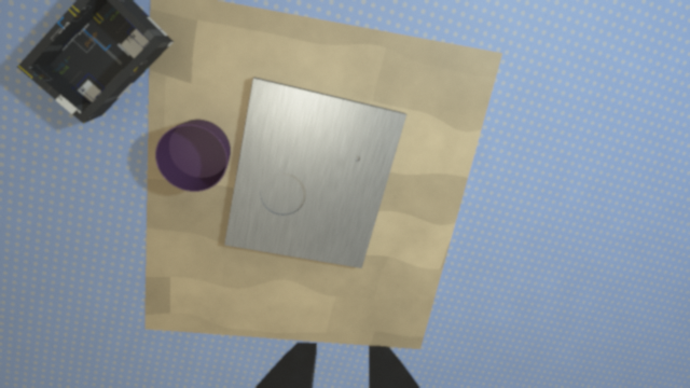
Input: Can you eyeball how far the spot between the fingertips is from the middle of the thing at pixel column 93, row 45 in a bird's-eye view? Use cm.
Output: 20.6cm
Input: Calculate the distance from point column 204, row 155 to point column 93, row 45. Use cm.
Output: 13.7cm
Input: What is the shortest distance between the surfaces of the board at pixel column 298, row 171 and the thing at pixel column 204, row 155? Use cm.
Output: 0.9cm
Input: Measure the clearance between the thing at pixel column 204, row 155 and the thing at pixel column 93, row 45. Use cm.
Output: 5.3cm
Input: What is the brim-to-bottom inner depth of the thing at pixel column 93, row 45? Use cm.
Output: 3.3cm
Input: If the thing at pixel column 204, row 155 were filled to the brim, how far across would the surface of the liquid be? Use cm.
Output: 6.4cm
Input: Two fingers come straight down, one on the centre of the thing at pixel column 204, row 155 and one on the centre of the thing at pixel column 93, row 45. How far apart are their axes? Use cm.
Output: 11.9cm
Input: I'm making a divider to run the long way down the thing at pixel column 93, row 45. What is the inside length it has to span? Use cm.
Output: 8.9cm
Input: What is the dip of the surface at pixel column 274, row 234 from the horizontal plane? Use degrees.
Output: 0°
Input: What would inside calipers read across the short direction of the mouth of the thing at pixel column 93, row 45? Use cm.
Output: 5.2cm
